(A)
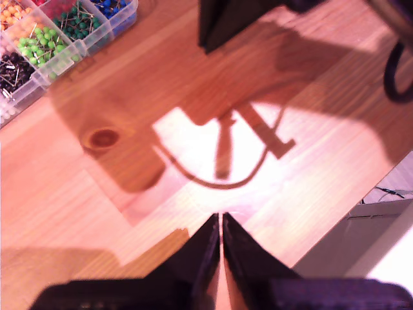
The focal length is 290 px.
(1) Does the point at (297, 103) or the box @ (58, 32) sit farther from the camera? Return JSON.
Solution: {"result": "point at (297, 103)"}
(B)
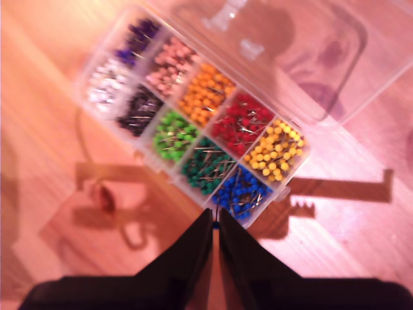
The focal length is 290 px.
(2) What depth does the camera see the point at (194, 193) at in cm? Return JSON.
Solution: {"result_cm": 16.8}
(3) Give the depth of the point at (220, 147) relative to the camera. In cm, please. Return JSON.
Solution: {"result_cm": 16.4}
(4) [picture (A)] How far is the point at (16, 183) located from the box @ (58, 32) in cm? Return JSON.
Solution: {"result_cm": 9.2}
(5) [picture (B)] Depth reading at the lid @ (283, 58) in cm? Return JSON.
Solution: {"result_cm": 16.1}
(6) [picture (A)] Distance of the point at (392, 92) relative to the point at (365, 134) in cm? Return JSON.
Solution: {"result_cm": 4.3}
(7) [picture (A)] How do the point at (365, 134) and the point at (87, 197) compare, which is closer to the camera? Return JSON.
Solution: {"result": "point at (87, 197)"}
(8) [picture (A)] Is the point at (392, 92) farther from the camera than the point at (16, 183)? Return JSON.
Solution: {"result": true}
